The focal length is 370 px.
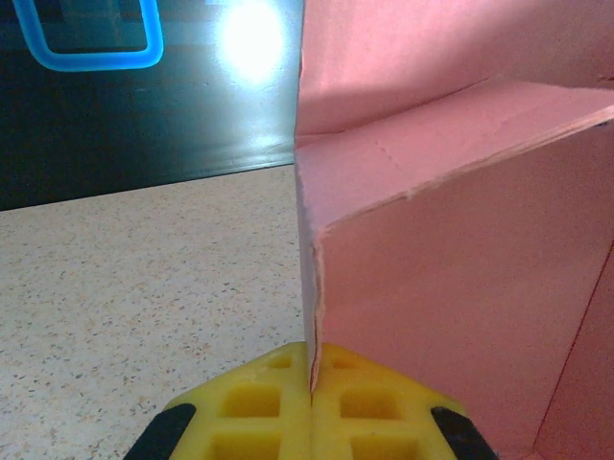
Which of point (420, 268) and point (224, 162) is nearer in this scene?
point (420, 268)

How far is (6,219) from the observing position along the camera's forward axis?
398mm

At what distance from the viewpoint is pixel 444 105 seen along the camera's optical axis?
74 mm

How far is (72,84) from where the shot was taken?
406 mm

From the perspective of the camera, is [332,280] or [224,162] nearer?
[332,280]

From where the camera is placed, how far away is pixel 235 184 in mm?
482

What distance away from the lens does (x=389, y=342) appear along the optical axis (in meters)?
0.115

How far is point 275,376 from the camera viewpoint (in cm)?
7.5

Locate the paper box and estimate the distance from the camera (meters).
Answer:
(461, 287), 0.111 meters

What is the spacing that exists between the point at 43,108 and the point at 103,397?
0.352m

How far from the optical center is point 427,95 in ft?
0.248

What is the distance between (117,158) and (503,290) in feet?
1.508

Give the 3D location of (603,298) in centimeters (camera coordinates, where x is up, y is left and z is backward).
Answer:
(-2.2, -9.4, -11.6)

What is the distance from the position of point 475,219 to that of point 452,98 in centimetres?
3.9

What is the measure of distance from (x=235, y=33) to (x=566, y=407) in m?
0.480

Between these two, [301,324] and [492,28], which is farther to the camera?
[301,324]

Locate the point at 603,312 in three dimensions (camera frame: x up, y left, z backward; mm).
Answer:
(-27, -95, -118)

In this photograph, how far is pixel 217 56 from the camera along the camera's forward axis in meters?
0.457
